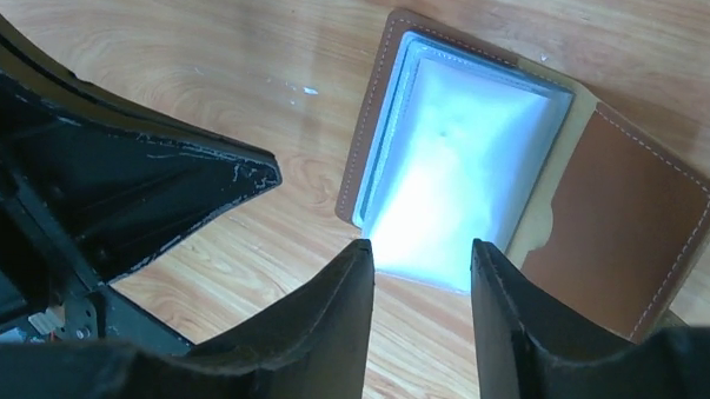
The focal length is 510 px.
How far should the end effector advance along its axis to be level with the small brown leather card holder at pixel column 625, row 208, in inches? 1.4 inches
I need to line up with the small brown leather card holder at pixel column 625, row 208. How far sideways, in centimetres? Right 8.4 centimetres
